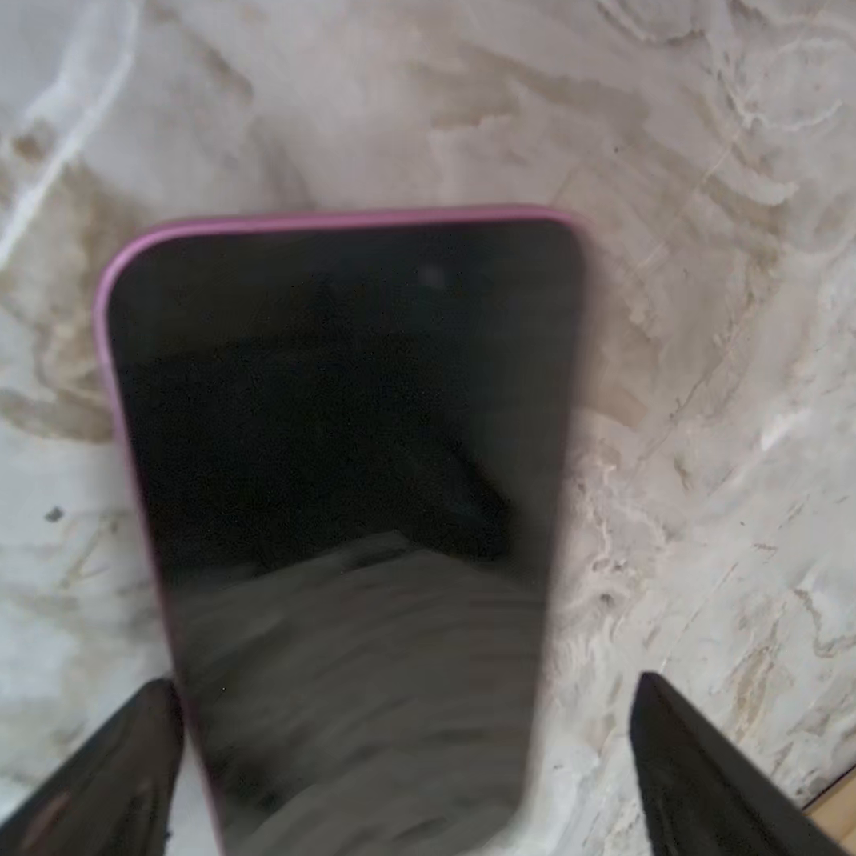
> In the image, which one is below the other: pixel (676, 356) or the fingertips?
the fingertips
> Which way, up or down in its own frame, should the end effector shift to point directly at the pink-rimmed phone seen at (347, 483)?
up
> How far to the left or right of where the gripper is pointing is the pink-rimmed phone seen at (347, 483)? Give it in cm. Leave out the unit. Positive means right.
-1.1
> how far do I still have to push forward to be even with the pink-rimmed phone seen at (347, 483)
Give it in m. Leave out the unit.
0.021
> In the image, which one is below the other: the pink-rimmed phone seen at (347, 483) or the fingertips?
the fingertips
